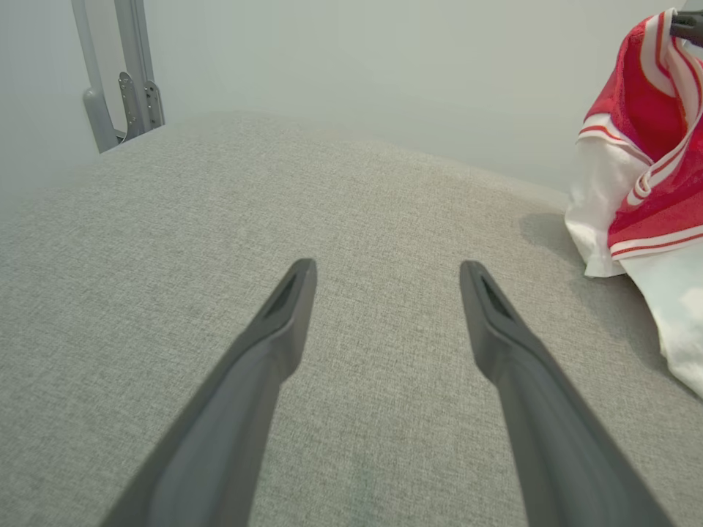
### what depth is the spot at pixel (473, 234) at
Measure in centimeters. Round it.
30

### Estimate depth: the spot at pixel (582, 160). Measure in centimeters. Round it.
26

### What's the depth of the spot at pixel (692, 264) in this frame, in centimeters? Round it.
21

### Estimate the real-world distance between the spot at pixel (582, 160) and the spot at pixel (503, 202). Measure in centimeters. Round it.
10

